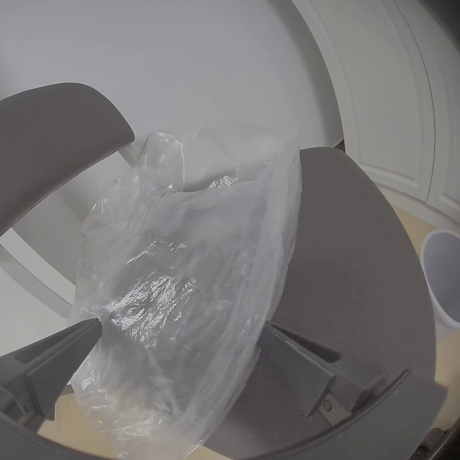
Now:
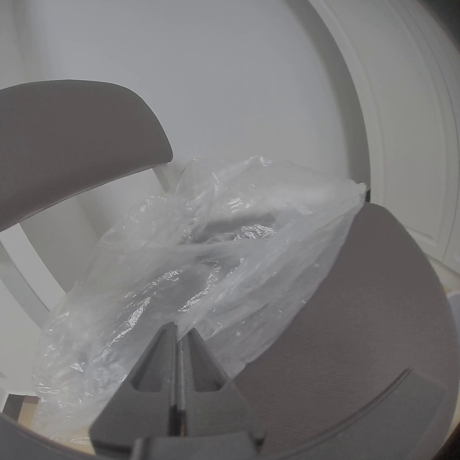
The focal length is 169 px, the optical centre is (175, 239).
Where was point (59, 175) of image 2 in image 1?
[36, 178]
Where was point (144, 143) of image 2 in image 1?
[105, 131]
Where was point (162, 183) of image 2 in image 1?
[127, 161]
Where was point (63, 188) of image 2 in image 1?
[42, 188]
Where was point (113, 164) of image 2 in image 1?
[80, 157]
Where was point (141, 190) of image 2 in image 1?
[115, 173]
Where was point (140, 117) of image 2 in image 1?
[97, 108]
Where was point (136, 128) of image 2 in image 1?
[94, 120]
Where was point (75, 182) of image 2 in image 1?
[50, 180]
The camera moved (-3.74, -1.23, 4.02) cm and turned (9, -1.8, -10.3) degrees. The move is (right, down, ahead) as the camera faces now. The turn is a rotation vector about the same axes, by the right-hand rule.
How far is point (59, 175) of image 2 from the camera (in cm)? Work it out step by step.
Same point in image 1: (36, 178)
Lens distortion: too large to triangulate
Estimated depth ≈ 17.3 cm
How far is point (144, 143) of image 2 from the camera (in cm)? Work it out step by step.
Same point in image 1: (105, 131)
Lens distortion: too large to triangulate
Estimated depth ≈ 28.6 cm
